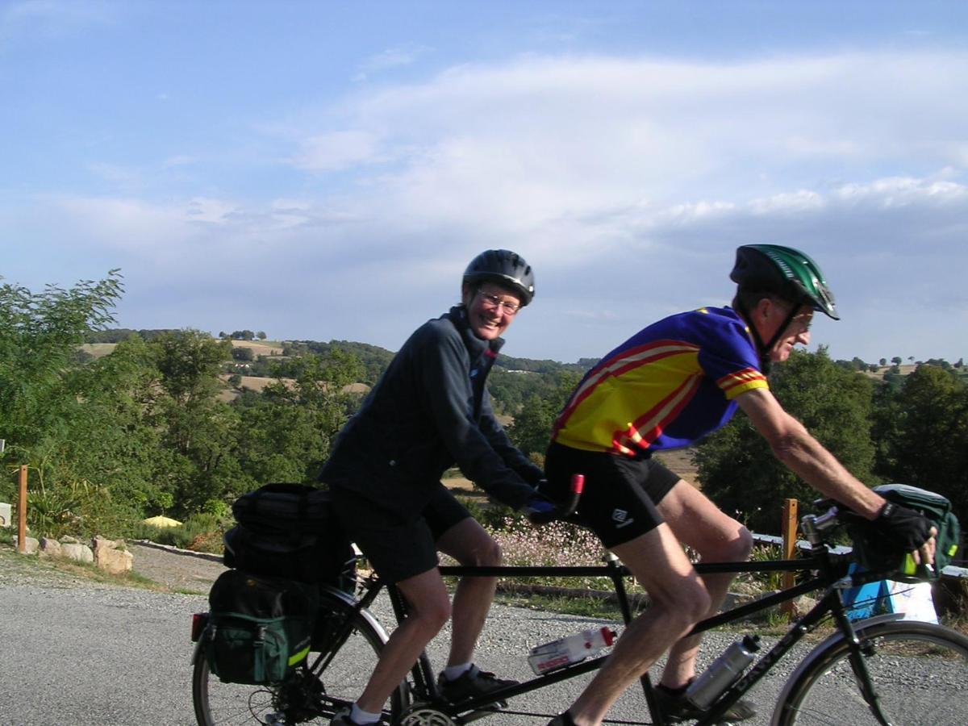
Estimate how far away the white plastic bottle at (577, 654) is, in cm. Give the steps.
Edge pixels: (529, 664), (617, 634)
True size: about 33.9 cm
Apparent size = sqrt((617 - 529)^2 + (664 - 634)^2) = 93 px
Focal length: about 970 px
Distance = focal length * true size / apparent size = 970 * 33.9 / 93 = 353.6 cm
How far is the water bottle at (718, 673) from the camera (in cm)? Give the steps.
Edge pixels: (758, 636), (691, 704)
True size: about 33.5 cm
Apparent size = sqrt((758 - 691)^2 + (704 - 636)^2) = 95 px
Distance = focal length * true size / apparent size = 970 * 33.5 / 95 = 342.1 cm
